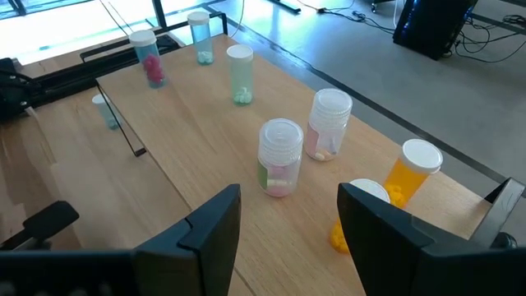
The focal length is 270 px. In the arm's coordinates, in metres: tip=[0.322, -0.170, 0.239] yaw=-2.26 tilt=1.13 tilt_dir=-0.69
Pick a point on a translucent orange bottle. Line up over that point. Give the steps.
Translucent orange bottle: at (419, 163)
Going straight down, the gripper lands at: (283, 279)
Error right in the picture ≈ 0.090 m
Error up in the picture ≈ 0.054 m
Picture right, in the arm's axes = (cos(yaw), sin(yaw)) = (cos(-2.26), sin(-2.26)) = (-0.636, -0.772)
Picture up, in the arm's axes = (-sin(yaw), cos(yaw)) = (0.772, -0.636)
Move = error right × picture right + error up × picture up = 0.090 × (-0.636, -0.772) + 0.054 × (0.772, -0.636) = (-0.016, -0.104) m
Target = tip + move = (0.322, -0.170) + (-0.016, -0.104) = (0.306, -0.274) m
Length of the move = √((-0.016)² + (-0.104)²) = 0.105 m
Lined up before moving (within 0.02 m)? 0.105 ≥ 0.02, so no
